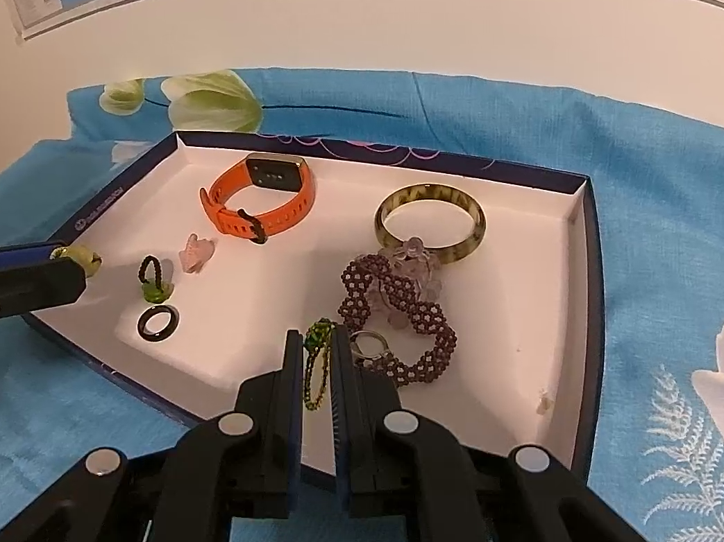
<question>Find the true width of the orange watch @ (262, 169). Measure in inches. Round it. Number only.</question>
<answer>3</answer>
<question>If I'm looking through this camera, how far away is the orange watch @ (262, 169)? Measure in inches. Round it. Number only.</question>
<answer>11</answer>
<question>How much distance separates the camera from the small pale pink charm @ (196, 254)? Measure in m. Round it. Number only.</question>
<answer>0.24</answer>
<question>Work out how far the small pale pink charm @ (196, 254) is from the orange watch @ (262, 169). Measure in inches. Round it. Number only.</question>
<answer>3</answer>
